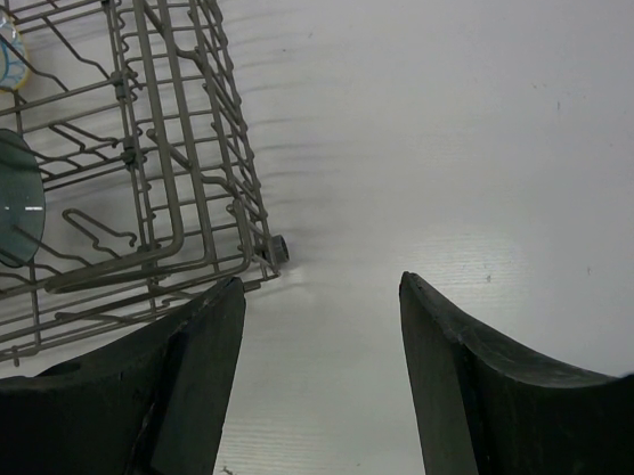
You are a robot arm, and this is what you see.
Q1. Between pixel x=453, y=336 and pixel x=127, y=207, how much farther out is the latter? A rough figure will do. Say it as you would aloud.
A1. Fourteen inches

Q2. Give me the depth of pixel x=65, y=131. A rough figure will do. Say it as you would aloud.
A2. Eighteen inches

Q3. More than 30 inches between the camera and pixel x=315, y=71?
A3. No

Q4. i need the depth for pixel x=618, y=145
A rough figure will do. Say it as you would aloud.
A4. Seventeen inches

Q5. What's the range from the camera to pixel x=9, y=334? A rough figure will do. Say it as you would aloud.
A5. Seventeen inches

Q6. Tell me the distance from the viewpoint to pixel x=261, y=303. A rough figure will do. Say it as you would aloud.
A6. Seventeen inches

